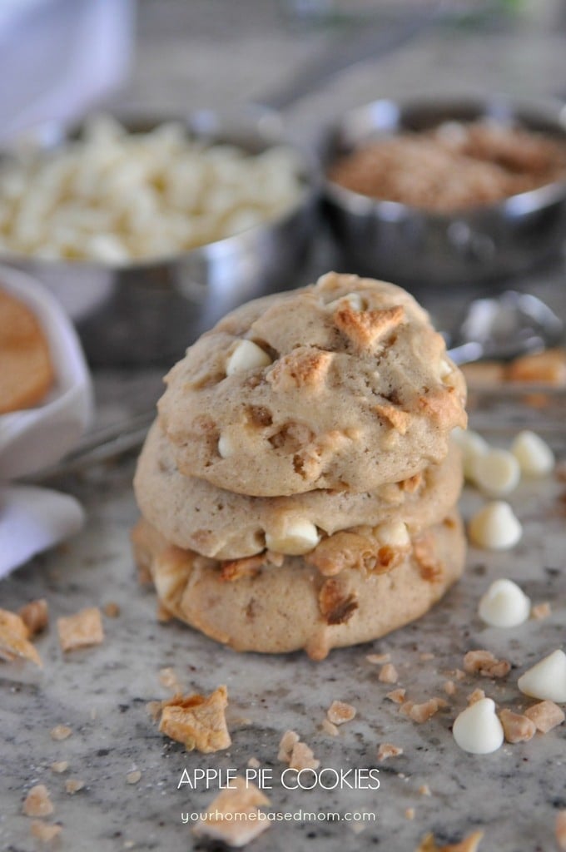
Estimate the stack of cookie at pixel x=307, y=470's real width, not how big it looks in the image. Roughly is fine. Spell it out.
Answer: six centimetres
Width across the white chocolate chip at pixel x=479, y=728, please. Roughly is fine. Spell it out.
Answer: one centimetre
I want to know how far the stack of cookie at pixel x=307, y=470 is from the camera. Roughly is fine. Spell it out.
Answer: twenty-eight centimetres
